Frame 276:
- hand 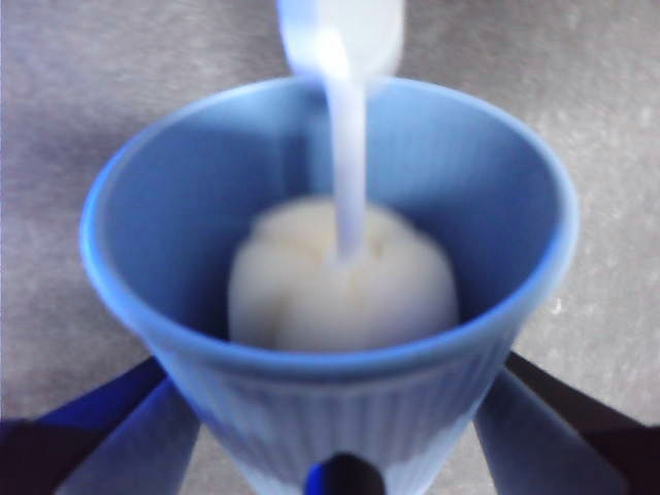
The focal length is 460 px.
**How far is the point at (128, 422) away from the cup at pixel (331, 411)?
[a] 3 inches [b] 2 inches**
[b] 2 inches

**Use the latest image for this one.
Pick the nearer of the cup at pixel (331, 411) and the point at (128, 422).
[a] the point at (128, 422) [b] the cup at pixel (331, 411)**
[b] the cup at pixel (331, 411)

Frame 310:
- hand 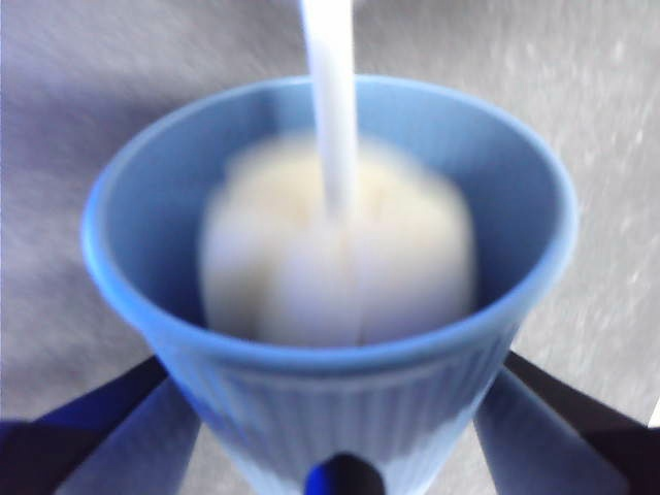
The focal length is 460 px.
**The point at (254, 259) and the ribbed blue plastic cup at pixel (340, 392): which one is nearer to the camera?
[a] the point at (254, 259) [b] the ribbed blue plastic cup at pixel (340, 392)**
[b] the ribbed blue plastic cup at pixel (340, 392)

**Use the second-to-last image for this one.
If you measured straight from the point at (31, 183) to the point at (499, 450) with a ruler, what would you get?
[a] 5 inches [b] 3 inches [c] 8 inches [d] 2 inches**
[a] 5 inches

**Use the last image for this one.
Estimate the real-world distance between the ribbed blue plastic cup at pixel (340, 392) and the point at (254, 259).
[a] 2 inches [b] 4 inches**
[a] 2 inches

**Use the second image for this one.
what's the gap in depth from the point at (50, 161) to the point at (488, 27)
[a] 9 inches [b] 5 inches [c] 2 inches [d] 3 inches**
[d] 3 inches

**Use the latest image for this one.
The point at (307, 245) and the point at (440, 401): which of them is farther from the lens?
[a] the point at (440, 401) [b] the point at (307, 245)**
[b] the point at (307, 245)

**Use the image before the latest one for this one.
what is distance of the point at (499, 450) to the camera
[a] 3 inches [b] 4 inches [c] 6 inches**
[b] 4 inches

